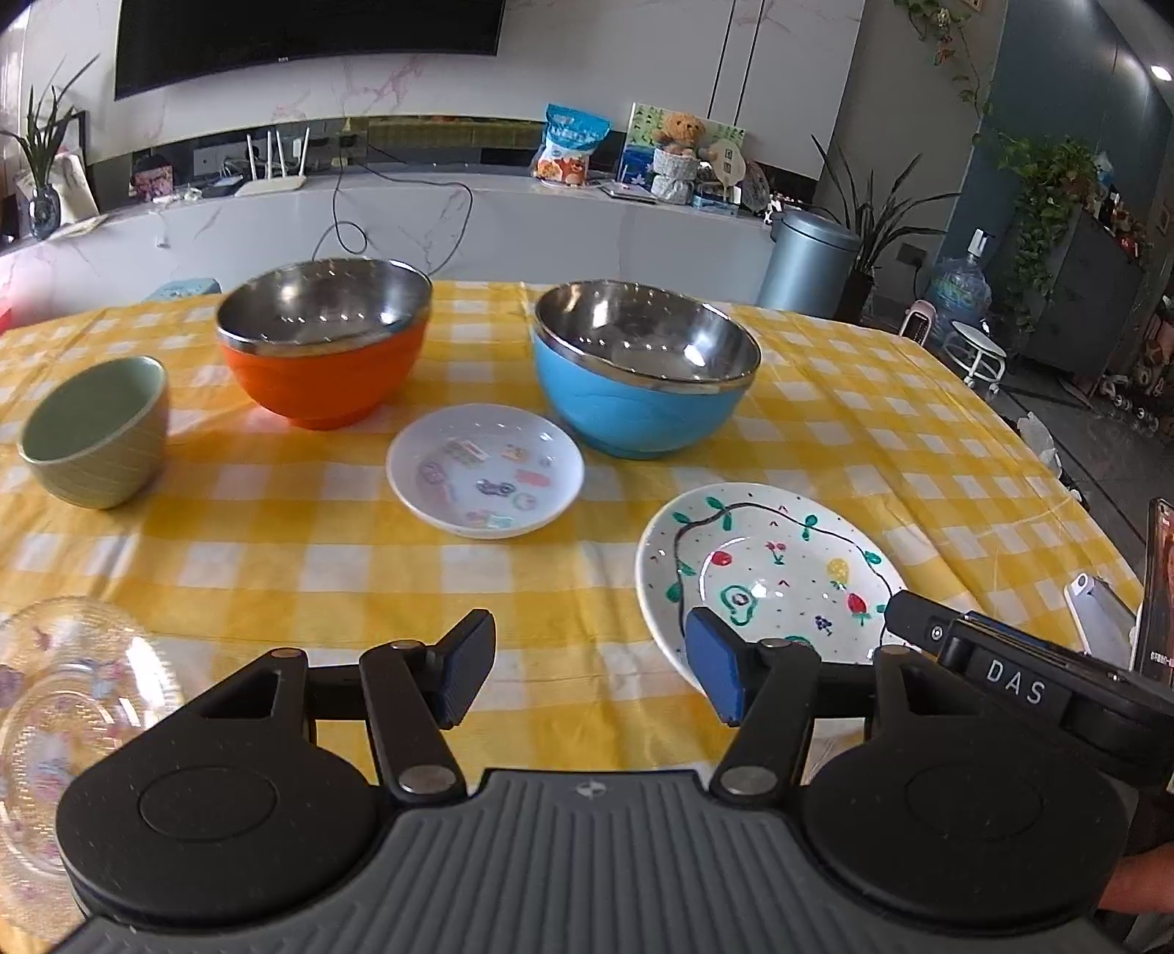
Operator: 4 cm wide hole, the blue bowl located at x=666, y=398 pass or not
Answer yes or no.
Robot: no
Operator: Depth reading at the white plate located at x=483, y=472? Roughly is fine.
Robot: 28 cm
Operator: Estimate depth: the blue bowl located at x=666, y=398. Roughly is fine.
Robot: 25 cm
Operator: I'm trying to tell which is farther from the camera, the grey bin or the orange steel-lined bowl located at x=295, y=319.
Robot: the grey bin
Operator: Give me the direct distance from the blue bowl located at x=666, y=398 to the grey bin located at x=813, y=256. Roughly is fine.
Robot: 140 cm
